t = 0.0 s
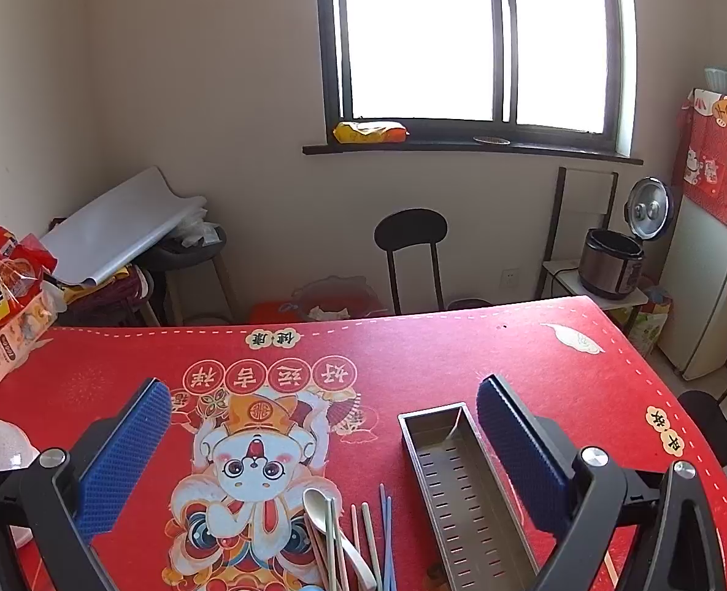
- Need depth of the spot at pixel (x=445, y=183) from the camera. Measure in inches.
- The camera is separated from the spot at pixel (x=445, y=183) by 53.1 inches.
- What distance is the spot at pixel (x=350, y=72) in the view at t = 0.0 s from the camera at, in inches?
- Along the camera's viewing axis, the spot at pixel (x=350, y=72) in the view at t = 0.0 s is 46.9 inches out.
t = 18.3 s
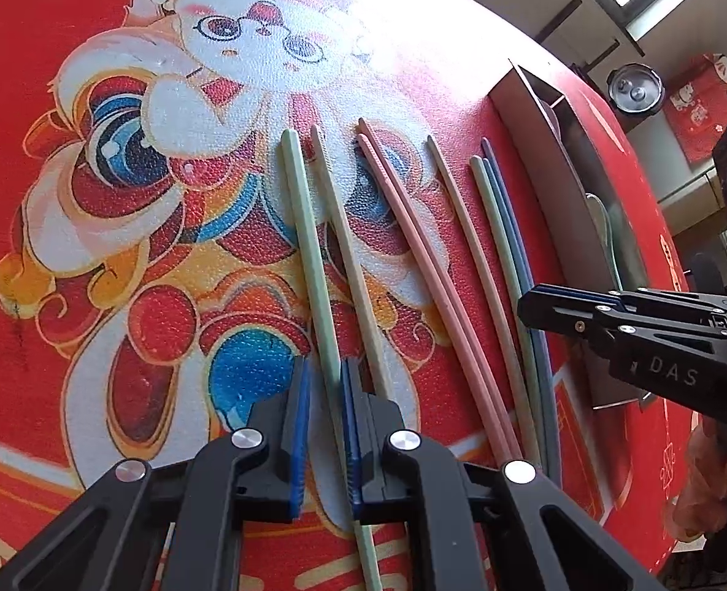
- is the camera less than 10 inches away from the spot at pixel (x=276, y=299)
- yes
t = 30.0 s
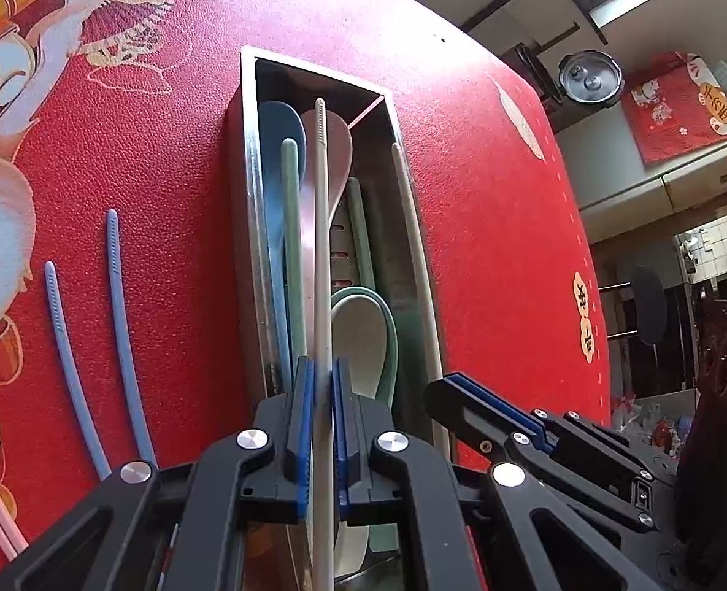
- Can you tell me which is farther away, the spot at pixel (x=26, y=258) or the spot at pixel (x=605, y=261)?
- As for the spot at pixel (x=26, y=258) and the spot at pixel (x=605, y=261), the farther away is the spot at pixel (x=605, y=261).
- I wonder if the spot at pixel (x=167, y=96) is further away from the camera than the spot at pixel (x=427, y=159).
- no
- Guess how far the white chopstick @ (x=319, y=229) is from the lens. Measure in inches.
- Looking through the camera, the white chopstick @ (x=319, y=229) is about 6.0 inches away.
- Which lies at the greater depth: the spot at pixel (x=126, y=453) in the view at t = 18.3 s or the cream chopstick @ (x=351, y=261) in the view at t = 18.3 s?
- Ranking the spot at pixel (x=126, y=453) in the view at t = 18.3 s and the cream chopstick @ (x=351, y=261) in the view at t = 18.3 s by depth, the farther comes out as the cream chopstick @ (x=351, y=261) in the view at t = 18.3 s.
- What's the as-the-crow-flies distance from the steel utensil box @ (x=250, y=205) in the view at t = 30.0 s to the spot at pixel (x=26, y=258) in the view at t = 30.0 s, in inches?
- Between the steel utensil box @ (x=250, y=205) in the view at t = 30.0 s and the spot at pixel (x=26, y=258) in the view at t = 30.0 s, the distance is 4.0 inches.
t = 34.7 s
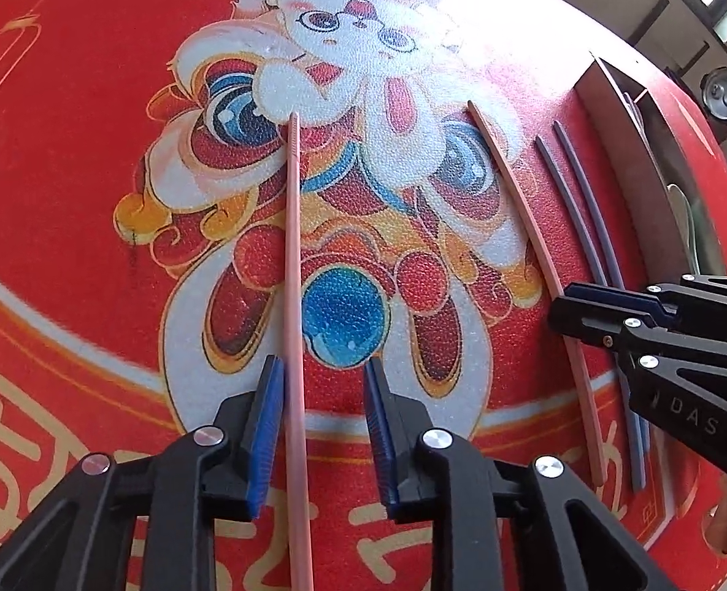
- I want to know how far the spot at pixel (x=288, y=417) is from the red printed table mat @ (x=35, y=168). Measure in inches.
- From the spot at pixel (x=288, y=417) to the red printed table mat @ (x=35, y=168) it is 6.5 inches.
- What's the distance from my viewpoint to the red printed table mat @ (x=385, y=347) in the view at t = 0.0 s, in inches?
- The red printed table mat @ (x=385, y=347) in the view at t = 0.0 s appears at a camera distance of 26.3 inches.
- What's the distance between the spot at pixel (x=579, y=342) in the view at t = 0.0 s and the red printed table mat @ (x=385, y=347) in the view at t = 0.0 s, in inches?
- The spot at pixel (x=579, y=342) in the view at t = 0.0 s and the red printed table mat @ (x=385, y=347) in the view at t = 0.0 s sit about 15.3 inches from each other.
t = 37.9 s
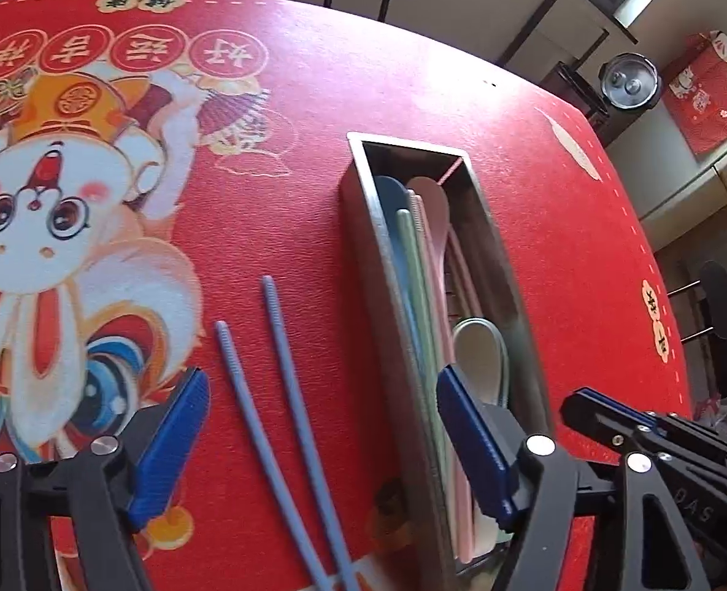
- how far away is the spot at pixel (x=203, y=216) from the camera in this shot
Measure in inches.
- Judging by eye, the spot at pixel (x=203, y=216) is 8.0 inches from the camera.
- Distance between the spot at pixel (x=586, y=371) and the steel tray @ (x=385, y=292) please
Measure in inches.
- Measured point to point, the spot at pixel (x=586, y=371) and the steel tray @ (x=385, y=292) are 8.8 inches apart.
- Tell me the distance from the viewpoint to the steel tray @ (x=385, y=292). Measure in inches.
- The distance from the camera to the steel tray @ (x=385, y=292) comes out to 7.9 inches.
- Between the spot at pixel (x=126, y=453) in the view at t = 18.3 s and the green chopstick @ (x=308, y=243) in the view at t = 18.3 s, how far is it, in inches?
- The green chopstick @ (x=308, y=243) in the view at t = 18.3 s and the spot at pixel (x=126, y=453) in the view at t = 18.3 s are 4.1 inches apart.
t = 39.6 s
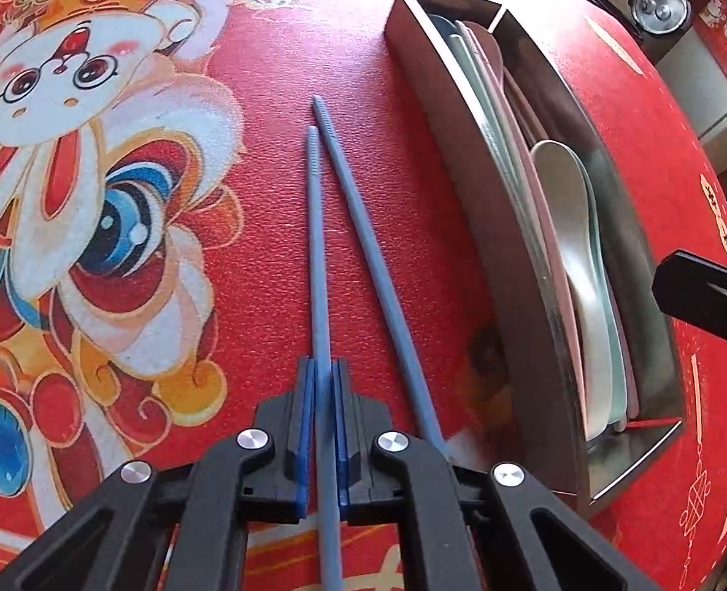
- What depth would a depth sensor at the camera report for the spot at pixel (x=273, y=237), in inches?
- In camera coordinates, the spot at pixel (x=273, y=237) has a depth of 5.6 inches.
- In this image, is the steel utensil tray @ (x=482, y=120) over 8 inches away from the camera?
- no
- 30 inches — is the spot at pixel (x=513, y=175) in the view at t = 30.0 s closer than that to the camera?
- yes
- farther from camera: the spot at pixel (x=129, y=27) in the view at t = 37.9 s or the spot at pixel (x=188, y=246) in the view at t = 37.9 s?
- For the spot at pixel (x=129, y=27) in the view at t = 37.9 s versus the spot at pixel (x=188, y=246) in the view at t = 37.9 s, the deeper object is the spot at pixel (x=129, y=27) in the view at t = 37.9 s.
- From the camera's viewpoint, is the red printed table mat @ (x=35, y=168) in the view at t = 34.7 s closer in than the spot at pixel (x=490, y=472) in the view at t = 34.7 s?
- no
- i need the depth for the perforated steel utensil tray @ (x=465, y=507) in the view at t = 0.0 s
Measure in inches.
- From where the picture was taken, the perforated steel utensil tray @ (x=465, y=507) in the view at t = 0.0 s is about 15.9 inches away.
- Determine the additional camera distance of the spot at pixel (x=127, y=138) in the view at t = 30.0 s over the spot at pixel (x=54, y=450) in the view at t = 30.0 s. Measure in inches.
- With the spot at pixel (x=54, y=450) in the view at t = 30.0 s set to zero depth, the spot at pixel (x=127, y=138) in the view at t = 30.0 s sits at 1.7 inches.
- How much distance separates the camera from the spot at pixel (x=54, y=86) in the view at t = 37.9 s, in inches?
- Along the camera's viewing axis, the spot at pixel (x=54, y=86) in the view at t = 37.9 s is 7.2 inches out.
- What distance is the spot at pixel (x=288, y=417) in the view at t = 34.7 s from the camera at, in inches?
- From where the picture was taken, the spot at pixel (x=288, y=417) in the view at t = 34.7 s is about 5.0 inches away.
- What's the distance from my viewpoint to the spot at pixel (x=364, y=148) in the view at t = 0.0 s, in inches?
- In camera coordinates, the spot at pixel (x=364, y=148) in the view at t = 0.0 s has a depth of 48.5 inches.
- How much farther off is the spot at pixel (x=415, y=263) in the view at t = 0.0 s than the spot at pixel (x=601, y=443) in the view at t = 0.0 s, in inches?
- How much farther the spot at pixel (x=415, y=263) in the view at t = 0.0 s is than the spot at pixel (x=601, y=443) in the view at t = 0.0 s from the camera: 40.8 inches.
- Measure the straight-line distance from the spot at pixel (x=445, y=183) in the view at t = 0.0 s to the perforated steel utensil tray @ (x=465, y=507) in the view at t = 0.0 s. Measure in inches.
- The segment joining the spot at pixel (x=445, y=183) in the view at t = 0.0 s and the perforated steel utensil tray @ (x=465, y=507) in the view at t = 0.0 s has a length of 46.2 inches.
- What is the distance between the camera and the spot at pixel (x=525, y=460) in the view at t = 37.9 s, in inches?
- The spot at pixel (x=525, y=460) in the view at t = 37.9 s is at a depth of 3.0 inches.
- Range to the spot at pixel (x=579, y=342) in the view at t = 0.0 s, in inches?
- Judging by eye, the spot at pixel (x=579, y=342) in the view at t = 0.0 s is 25.8 inches from the camera.
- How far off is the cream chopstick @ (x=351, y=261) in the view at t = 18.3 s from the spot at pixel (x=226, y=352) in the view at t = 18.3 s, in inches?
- A string stretched from the spot at pixel (x=226, y=352) in the view at t = 18.3 s to the cream chopstick @ (x=351, y=261) in the view at t = 18.3 s would measure 2.5 inches.
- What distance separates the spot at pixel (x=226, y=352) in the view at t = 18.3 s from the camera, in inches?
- Relative to the camera, the spot at pixel (x=226, y=352) in the view at t = 18.3 s sits at a depth of 4.8 inches.
